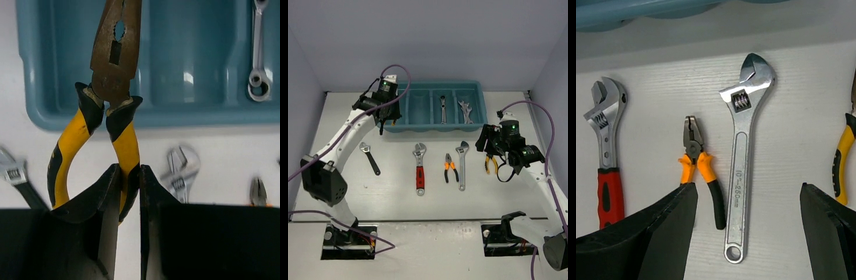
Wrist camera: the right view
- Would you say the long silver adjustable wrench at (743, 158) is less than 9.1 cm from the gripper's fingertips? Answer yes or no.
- No.
